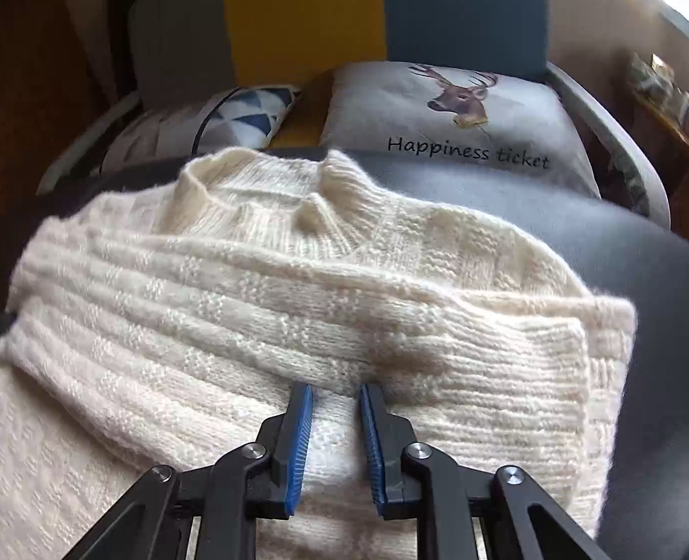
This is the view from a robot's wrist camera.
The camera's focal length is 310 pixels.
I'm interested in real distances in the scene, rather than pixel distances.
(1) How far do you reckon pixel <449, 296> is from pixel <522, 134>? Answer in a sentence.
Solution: I get 467 millimetres.
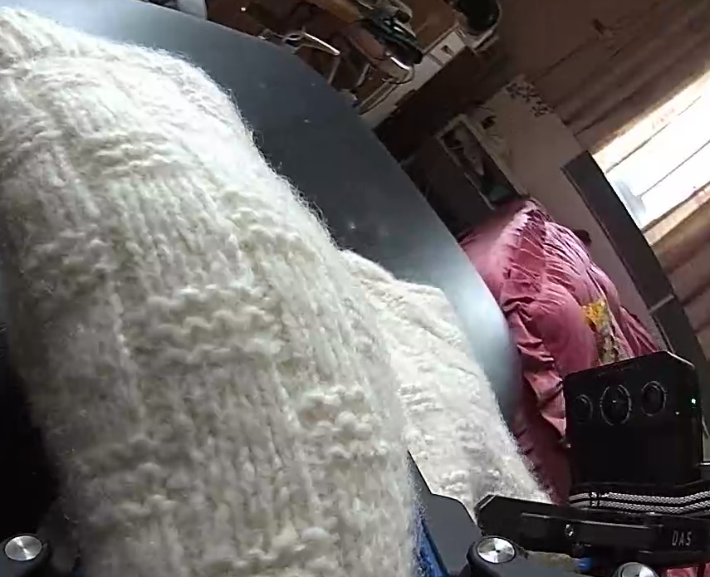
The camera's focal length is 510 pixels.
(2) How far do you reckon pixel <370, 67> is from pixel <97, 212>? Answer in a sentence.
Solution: I get 1736 millimetres.
